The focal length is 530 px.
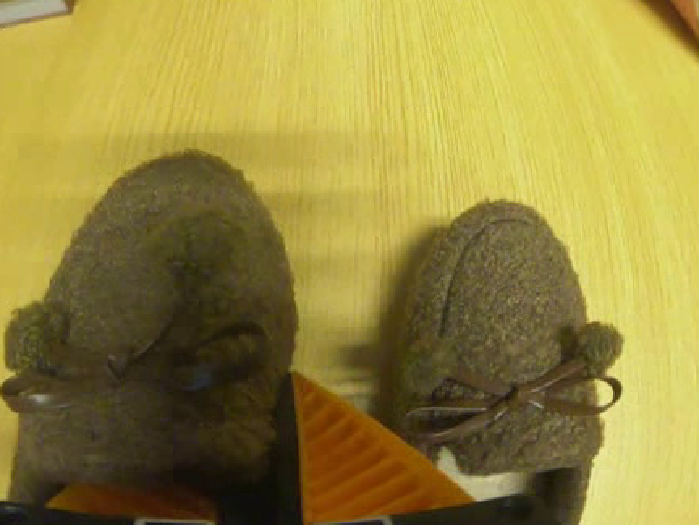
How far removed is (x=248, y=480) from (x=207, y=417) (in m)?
0.02

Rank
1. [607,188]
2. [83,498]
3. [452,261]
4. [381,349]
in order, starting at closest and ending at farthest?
[83,498]
[452,261]
[381,349]
[607,188]

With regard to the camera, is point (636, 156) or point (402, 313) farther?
point (636, 156)

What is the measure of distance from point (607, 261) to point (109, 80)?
0.33 m

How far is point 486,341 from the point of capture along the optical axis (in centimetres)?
19.2

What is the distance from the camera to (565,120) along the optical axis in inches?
11.94

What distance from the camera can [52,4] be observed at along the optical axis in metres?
0.31

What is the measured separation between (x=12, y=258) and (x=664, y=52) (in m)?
0.48

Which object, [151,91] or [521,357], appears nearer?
[521,357]

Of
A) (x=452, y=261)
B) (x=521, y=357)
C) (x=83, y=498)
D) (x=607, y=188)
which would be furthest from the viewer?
(x=607, y=188)

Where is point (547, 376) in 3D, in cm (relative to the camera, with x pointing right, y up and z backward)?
(7.1, -4.9, -17.8)

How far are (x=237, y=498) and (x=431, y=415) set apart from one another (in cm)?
10.0

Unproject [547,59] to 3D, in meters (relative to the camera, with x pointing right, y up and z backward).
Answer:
(0.141, 0.150, -0.321)

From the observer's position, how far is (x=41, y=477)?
0.10 m

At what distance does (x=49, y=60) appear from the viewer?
11.97 inches

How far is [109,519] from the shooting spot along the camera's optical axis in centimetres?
7.4

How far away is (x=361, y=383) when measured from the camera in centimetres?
24.4

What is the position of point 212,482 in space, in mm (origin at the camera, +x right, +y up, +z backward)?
(-26, -54, -101)

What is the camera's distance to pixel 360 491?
0.10m

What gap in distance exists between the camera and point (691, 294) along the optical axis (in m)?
0.27

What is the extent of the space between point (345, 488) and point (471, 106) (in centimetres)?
26.8

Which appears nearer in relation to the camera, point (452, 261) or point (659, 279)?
point (452, 261)

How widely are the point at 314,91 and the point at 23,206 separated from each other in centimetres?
19.2
